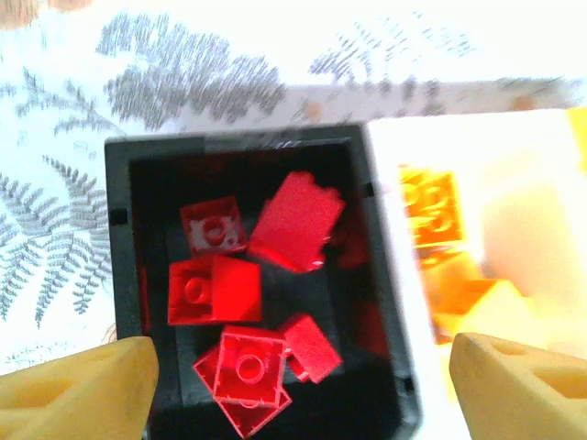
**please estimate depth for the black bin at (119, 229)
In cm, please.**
~14.5 centimeters.

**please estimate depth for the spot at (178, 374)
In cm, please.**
~20.3 centimeters.

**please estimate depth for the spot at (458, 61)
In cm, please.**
~29.3 centimeters.

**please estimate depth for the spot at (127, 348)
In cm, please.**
~8.2 centimeters.

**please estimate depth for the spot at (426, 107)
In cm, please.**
~27.9 centimeters.

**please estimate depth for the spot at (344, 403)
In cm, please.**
~21.8 centimeters.

